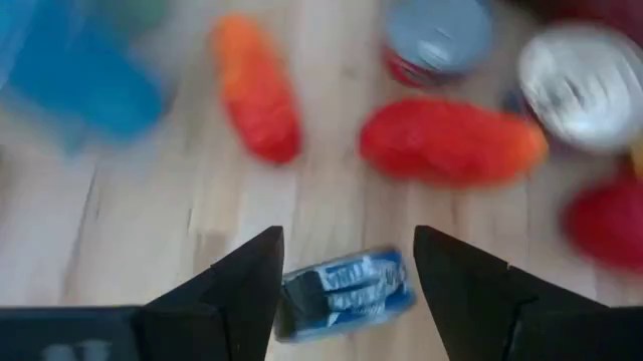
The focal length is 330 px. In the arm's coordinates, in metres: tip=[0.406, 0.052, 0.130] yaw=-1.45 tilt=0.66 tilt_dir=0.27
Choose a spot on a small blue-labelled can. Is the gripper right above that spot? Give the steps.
Small blue-labelled can: at (347, 286)
Going straight down, the gripper lands at: (357, 254)
Error right in the image ~ -0.006 m
Error up in the image ~ -0.015 m
Image right, in the arm's axes = (cos(yaw), sin(yaw)) = (cos(-1.45), sin(-1.45)) = (0.121, -0.993)
Image up, in the arm's axes = (-sin(yaw), cos(yaw)) = (0.993, 0.121)
Move = error right * image right + error up * image up = -0.006 * (0.121, -0.993) + (-0.015) * (0.993, 0.121) = (-0.016, 0.004) m
New position = tip + move = (0.406, 0.052) + (-0.016, 0.004) = (0.390, 0.056) m
Distance to move = sqrt((-0.016)**2 + 0.004**2) = 0.016 m
Lined up (within 0.02 m)? 0.016 < 0.02, so yes
